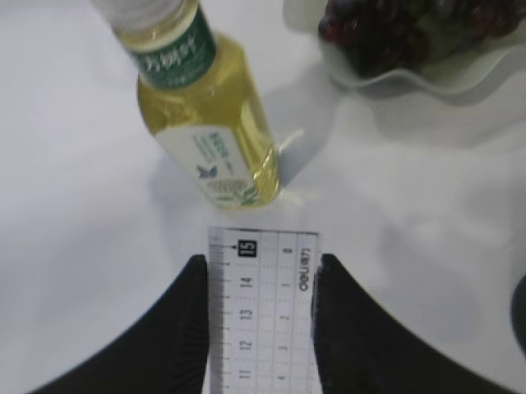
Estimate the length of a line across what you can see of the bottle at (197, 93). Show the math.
Real size ≈ 6.3 cm
Edges: (142, 118), (249, 71)
Apparent size = √((249 - 142)² + (118 - 71)²) = 117 px
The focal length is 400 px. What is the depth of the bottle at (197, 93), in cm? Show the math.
Distance from the camera = focal length · real size / apparent size = 400 · 6.3 / 117 = 21.5 cm
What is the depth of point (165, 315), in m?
0.085
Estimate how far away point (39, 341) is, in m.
0.320
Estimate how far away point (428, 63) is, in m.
0.334
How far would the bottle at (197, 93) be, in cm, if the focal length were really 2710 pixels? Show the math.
Distance from the camera = focal length · real size / apparent size = 2710 · 6.3 / 117 = 145.9 cm
